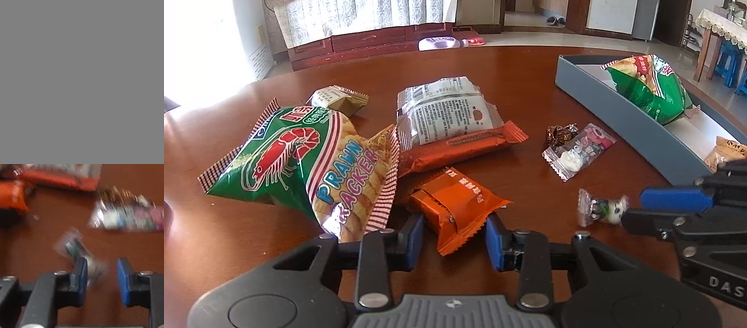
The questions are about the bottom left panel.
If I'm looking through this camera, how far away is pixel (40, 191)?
Depth: 26.4 centimetres.

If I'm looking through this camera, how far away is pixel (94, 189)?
Depth: 26.7 centimetres.

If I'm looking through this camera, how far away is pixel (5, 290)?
Depth: 8.1 centimetres.

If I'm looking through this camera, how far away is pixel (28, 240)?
Depth: 21.4 centimetres.

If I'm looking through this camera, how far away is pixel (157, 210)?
Depth: 23.3 centimetres.

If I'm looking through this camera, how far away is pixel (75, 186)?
Depth: 25.1 centimetres.

